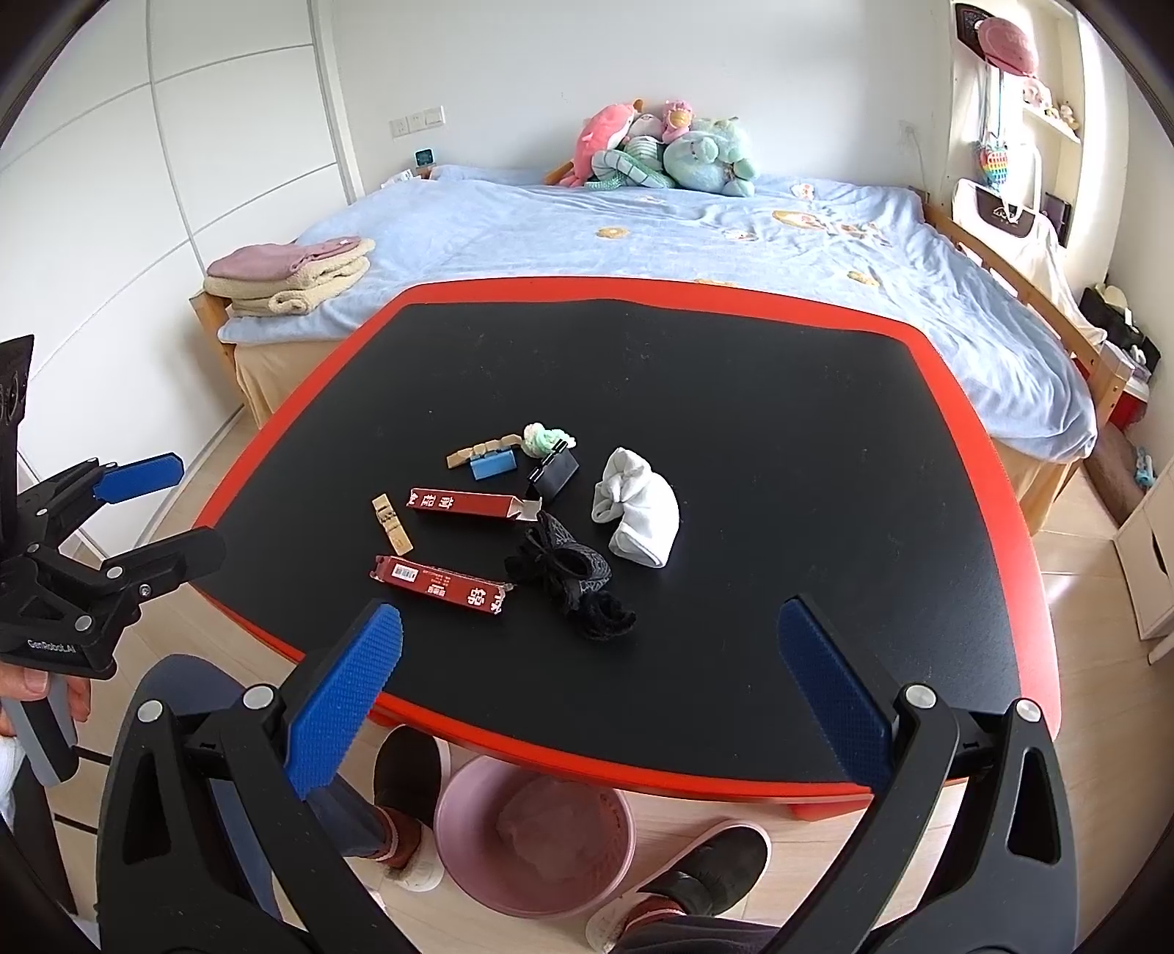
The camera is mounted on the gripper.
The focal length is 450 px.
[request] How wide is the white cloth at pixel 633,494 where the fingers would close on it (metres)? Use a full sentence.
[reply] The true width of the white cloth at pixel 633,494 is 0.06 metres.
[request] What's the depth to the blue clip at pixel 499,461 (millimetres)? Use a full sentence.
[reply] The camera sees the blue clip at pixel 499,461 at a depth of 316 millimetres.
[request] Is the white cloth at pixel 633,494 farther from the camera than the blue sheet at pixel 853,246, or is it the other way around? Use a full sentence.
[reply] Between the white cloth at pixel 633,494 and the blue sheet at pixel 853,246, the more distant from the lens is the blue sheet.
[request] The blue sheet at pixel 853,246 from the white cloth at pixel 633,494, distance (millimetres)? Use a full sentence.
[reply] The actual distance between the blue sheet at pixel 853,246 and the white cloth at pixel 633,494 is close to 987 millimetres.
